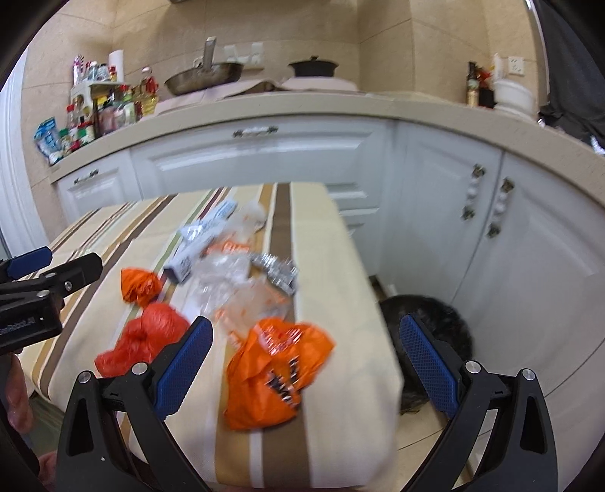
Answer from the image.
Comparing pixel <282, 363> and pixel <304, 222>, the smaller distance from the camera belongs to pixel <282, 363>.
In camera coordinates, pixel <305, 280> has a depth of 24.6 centimeters.
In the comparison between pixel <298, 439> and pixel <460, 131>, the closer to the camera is pixel <298, 439>.
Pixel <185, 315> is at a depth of 20.3 centimeters.
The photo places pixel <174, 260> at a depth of 23.1 centimeters.
